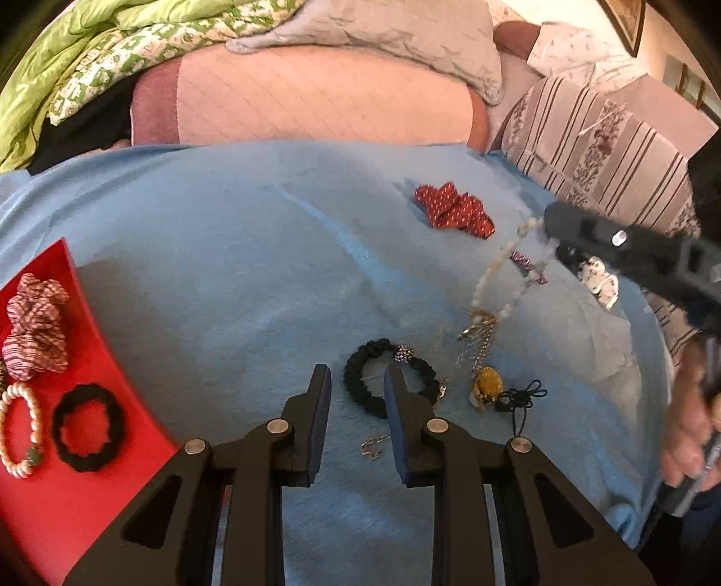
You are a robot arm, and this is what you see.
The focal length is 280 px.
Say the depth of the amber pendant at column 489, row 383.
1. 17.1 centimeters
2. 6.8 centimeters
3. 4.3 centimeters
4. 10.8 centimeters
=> 1
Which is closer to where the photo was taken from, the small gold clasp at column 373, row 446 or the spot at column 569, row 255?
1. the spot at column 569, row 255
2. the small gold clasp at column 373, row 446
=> 2
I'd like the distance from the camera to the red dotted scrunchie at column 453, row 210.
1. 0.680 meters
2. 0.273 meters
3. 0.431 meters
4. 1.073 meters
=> 2
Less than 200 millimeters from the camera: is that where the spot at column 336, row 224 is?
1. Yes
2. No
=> 2
